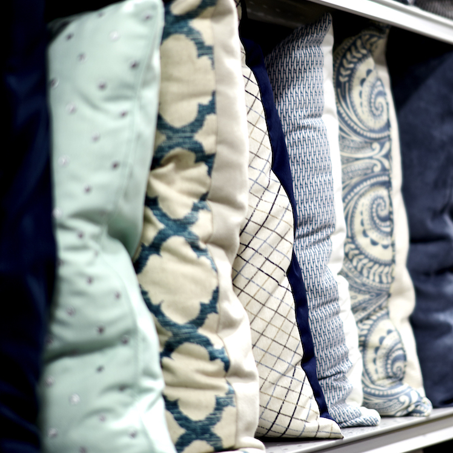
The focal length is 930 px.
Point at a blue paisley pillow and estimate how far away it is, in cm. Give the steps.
Location: (372, 221)
Opposite edges: (357, 36), (386, 413)
Size in the image = √((386 - 357)² + (413 - 36)²) = 378 px
Real size ≈ 44.1 cm
Distance = focal length × real size / size in the image = 930 × 44.1 / 378 = 108.5 cm
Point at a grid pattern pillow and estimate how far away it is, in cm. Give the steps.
Location: (321, 211)
Opposite edges: (300, 28), (347, 424)
Size in the image = √((347 - 300)² + (424 - 28)²) = 399 px
Real size ≈ 42.9 cm
Distance = focal length × real size / size in the image = 930 × 42.9 / 399 = 100.0 cm
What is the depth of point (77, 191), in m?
0.779
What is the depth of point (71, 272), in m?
0.768
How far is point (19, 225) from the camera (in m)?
0.737
